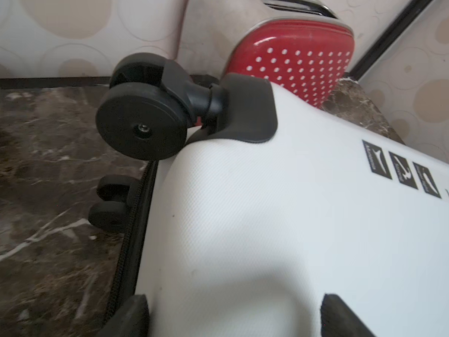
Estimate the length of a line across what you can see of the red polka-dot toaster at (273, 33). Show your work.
Real size ≈ 26.5 cm
Opposite edges: (186, 10), (351, 54)
Apparent size = sqrt((351 - 186)^2 + (54 - 10)^2) = 171 px
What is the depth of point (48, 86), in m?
0.36
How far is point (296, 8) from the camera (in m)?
0.35
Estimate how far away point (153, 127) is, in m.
0.14
